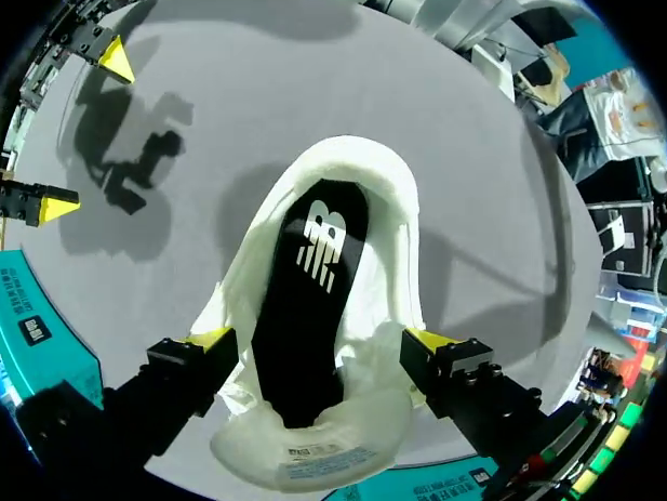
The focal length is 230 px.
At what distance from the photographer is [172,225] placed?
0.174 m

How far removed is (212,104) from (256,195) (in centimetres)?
11.4

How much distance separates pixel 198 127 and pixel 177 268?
0.454 feet

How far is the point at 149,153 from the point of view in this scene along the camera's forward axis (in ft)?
0.536

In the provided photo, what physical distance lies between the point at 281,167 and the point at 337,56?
0.151 meters

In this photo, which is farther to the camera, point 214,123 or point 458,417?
point 214,123

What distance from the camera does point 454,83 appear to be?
0.208 meters

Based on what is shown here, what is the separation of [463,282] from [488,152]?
0.166 meters

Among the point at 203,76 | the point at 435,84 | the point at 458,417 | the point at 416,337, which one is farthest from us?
the point at 435,84

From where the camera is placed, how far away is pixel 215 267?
0.598ft

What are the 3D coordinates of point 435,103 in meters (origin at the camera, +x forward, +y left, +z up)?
(0.205, -0.118, 0.169)

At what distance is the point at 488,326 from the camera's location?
0.230 m

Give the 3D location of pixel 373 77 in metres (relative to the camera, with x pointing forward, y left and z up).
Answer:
(0.193, -0.044, 0.187)

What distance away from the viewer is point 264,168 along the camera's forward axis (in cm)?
18.4

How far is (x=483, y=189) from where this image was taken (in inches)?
8.61

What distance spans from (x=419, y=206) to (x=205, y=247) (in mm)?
201

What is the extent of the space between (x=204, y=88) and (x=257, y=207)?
15.3 centimetres

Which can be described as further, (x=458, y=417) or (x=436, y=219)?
(x=436, y=219)

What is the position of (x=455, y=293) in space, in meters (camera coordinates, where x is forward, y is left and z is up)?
(0.218, -0.131, -0.046)

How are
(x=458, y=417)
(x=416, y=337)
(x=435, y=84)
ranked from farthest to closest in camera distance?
(x=435, y=84) > (x=416, y=337) > (x=458, y=417)

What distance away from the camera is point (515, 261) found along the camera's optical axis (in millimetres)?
232

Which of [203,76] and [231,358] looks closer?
[231,358]

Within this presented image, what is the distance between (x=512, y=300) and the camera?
0.772 feet
